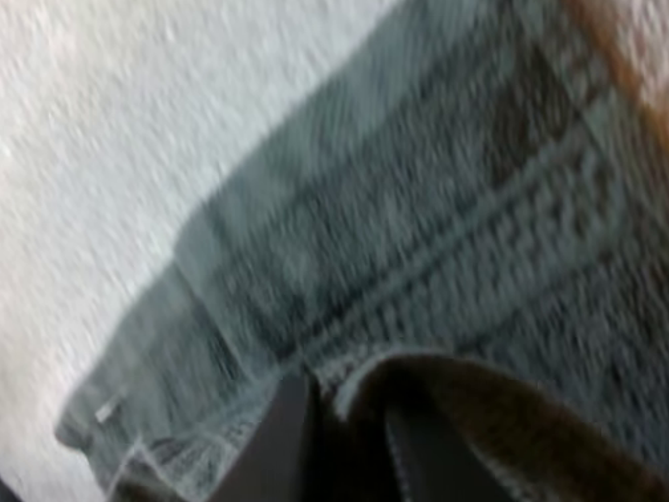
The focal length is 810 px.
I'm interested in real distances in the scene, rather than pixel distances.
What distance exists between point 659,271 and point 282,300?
0.113m

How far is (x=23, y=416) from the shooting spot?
1.314 ft

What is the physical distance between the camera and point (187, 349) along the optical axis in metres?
0.286

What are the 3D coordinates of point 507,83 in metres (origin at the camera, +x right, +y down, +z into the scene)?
(0.036, -0.035, 0.170)

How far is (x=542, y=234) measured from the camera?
179 millimetres

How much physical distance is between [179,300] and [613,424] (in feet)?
0.497

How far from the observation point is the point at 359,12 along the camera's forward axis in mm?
190

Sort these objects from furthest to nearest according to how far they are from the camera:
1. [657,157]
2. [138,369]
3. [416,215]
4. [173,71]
[138,369] → [173,71] → [416,215] → [657,157]

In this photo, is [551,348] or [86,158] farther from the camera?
[86,158]

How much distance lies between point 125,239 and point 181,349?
0.146 feet

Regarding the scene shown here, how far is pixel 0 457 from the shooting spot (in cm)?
44.0

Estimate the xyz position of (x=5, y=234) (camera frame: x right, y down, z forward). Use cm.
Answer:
(-14.4, -0.7, 35.2)

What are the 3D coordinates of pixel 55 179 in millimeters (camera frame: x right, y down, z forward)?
(-107, -27, 308)

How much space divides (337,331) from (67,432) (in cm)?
19.6

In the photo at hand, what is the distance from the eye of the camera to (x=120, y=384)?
32.5 cm

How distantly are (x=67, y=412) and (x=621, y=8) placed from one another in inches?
11.75

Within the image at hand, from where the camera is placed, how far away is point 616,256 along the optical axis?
0.556 feet

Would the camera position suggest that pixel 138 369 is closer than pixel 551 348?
No

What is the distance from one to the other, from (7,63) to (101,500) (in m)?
0.197

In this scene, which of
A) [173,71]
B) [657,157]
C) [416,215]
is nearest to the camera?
[657,157]

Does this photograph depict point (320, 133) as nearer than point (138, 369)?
Yes

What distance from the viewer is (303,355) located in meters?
0.243

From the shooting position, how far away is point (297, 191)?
0.225 meters
